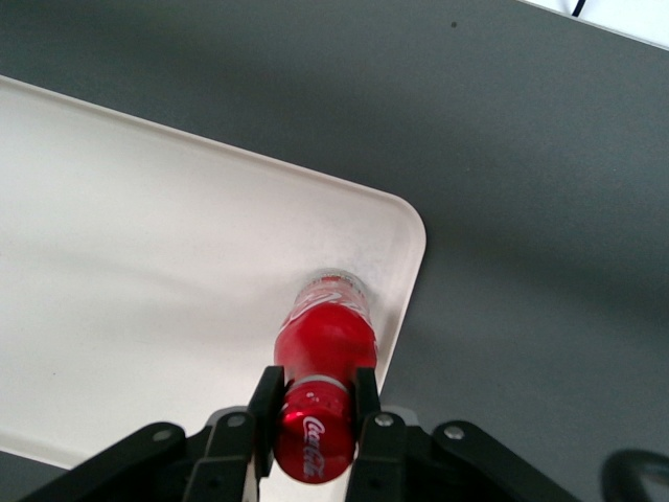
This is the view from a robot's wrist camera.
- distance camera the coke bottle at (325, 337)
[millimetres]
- 170 millimetres.
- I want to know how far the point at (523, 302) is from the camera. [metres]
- 0.315 metres.
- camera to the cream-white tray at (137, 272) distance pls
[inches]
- 12.2 inches.
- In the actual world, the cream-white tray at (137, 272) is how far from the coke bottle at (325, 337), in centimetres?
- 20.7 centimetres.
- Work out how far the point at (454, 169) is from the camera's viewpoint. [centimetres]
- 31.1 centimetres.
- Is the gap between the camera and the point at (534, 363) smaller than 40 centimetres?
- Yes.
